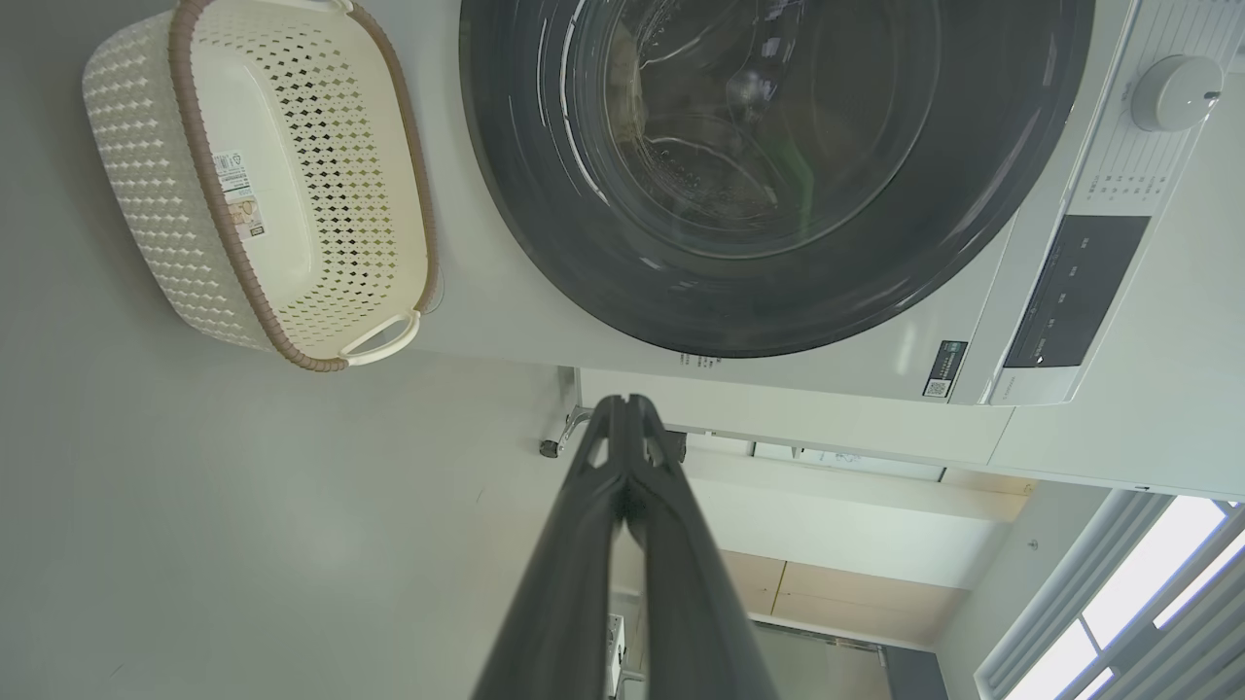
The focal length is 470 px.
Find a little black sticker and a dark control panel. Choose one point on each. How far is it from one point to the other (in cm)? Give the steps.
Little black sticker: pixel (943, 368), depth ≈ 46.3 cm
Dark control panel: pixel (1075, 291), depth ≈ 40.5 cm
Difference across the image ≈ 11.0 cm
Depth difference = 46.3 - 40.5 = 5.8 cm
Straight-line distance = sqrt(difference across the image^2 + depth difference^2) = sqrt(11.0^2 + 5.8^2) = 12.4 cm
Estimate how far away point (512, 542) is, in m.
1.22
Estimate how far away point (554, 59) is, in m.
0.41
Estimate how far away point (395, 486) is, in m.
0.72
